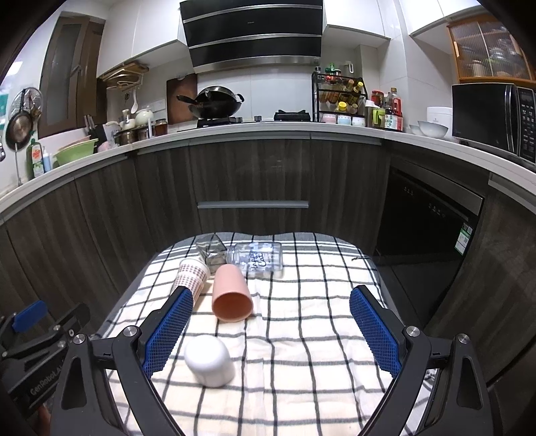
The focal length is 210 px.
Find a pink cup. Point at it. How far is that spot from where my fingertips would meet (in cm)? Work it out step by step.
Where the fingertips would meet: at (273, 287), depth ≈ 12.9 cm
Pink cup: at (226, 280), depth ≈ 35.7 cm
Ahead = object depth - fingertip depth = 35.7 - 12.9 = 22.8 cm
Right of the fingertips ≈ -8.2 cm
Down from the fingertips ≈ 5.3 cm
Straight-line distance = sqrt(ahead^2 + right^2 + down^2) = sqrt(22.8^2 + (-8.2)^2 + 5.3^2) = 24.8 cm
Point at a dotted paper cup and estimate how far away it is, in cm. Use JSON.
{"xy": [192, 274], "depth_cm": 38.1}
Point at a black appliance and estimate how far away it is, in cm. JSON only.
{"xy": [430, 215], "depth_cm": 55.4}
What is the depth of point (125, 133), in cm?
117.2
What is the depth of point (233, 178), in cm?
97.6
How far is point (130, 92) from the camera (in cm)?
109.4
